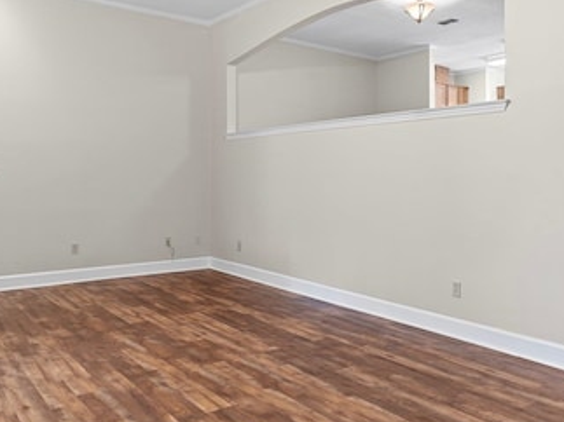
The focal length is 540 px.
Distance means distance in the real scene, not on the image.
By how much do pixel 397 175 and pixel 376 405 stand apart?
7.11ft

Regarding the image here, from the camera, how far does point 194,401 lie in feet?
9.91

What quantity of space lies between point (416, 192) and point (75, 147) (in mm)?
3892

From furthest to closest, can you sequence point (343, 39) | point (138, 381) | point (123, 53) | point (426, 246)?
point (343, 39) > point (123, 53) > point (426, 246) > point (138, 381)

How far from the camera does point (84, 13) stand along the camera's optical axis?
20.0ft

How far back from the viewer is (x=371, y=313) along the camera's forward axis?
190 inches

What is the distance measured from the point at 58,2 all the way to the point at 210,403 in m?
4.92

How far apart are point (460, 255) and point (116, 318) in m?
2.89

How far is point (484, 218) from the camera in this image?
3903 millimetres

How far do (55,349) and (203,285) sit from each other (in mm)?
2284

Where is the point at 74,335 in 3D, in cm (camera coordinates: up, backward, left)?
(-94, -424, 158)

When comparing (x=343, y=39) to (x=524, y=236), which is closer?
(x=524, y=236)

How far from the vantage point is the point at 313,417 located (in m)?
2.81

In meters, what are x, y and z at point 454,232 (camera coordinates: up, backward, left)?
(-0.16, -4.12, -1.32)

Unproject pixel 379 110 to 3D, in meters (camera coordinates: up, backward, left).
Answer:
(1.81, -9.52, -1.76)

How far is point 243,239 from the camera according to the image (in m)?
6.58

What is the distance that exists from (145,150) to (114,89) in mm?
811

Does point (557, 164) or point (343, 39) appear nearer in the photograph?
point (557, 164)

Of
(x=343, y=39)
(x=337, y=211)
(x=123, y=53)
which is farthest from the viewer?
(x=343, y=39)

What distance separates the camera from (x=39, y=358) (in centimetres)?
374

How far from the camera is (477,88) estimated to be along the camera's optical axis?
10122 millimetres

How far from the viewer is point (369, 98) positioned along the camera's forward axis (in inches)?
373

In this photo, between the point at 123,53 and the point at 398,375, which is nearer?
the point at 398,375
